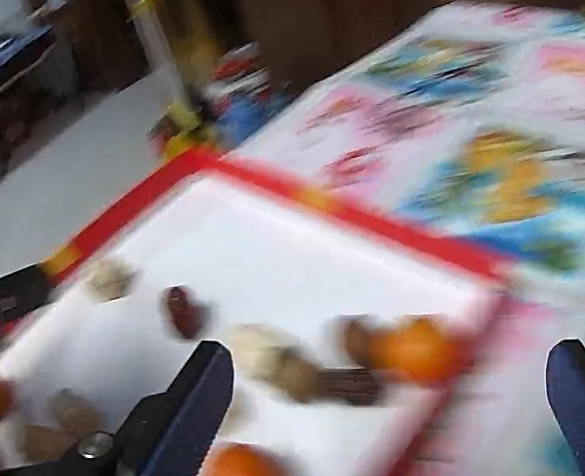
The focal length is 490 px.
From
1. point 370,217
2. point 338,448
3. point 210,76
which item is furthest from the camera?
point 210,76

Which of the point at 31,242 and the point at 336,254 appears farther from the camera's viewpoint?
the point at 31,242

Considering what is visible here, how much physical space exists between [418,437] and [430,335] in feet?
0.14

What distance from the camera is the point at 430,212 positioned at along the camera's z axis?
0.29 metres

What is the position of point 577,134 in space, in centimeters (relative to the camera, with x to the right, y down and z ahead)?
(20.1, -7.4, 29.8)

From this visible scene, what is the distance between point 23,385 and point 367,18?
1.36 m

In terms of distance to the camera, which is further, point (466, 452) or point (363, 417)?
point (363, 417)

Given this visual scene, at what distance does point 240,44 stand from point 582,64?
1870 mm

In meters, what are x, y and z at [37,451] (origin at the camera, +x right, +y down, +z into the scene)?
(-0.135, 0.107, 0.206)

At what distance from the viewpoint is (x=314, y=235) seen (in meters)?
0.29

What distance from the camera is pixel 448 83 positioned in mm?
400

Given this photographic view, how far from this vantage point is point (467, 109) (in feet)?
1.19

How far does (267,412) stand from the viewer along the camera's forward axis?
21.2 centimetres

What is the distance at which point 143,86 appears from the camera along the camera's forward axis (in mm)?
3316

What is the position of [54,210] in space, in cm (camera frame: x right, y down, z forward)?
(-124.1, -12.9, 229.9)

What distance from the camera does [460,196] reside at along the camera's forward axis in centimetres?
29.0

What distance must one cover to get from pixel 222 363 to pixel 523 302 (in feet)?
0.55

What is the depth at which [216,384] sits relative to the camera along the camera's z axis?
0.348ft

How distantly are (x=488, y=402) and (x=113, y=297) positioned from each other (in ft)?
0.74

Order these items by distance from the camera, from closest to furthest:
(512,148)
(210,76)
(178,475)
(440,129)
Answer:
(178,475)
(512,148)
(440,129)
(210,76)

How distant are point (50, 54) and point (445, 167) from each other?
12.909ft

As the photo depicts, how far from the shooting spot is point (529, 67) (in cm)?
38.1
